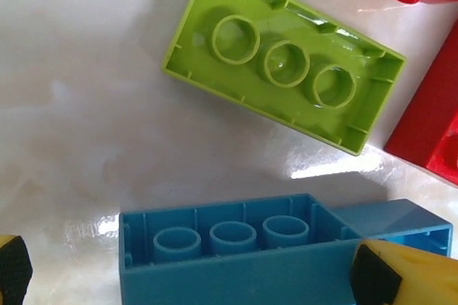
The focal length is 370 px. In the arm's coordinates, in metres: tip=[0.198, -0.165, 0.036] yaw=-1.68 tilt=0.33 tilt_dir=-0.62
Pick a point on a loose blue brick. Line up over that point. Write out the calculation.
Loose blue brick: at (239, 268)
Where the gripper would land: (189, 256)
Offset right in the picture: about 0.011 m
Offset up in the picture: about -0.001 m
Picture right, in the arm's axes = (cos(yaw), sin(yaw)) = (cos(-1.68), sin(-1.68)) = (-0.109, -0.994)
Picture up, in the arm's axes = (-sin(yaw), cos(yaw)) = (0.994, -0.109)
Move = offset right * picture right + offset up * picture up = 0.011 * (-0.109, -0.994) + (-0.001) * (0.994, -0.109) = (-0.002, -0.011) m
New position = tip + move = (0.198, -0.165) + (-0.002, -0.011) = (0.196, -0.176) m
Length of the move = sqrt((-0.002)^2 + (-0.011)^2) = 0.011 m
Lined up to begin with (within 0.02 m)? 0.011 < 0.02, so yes
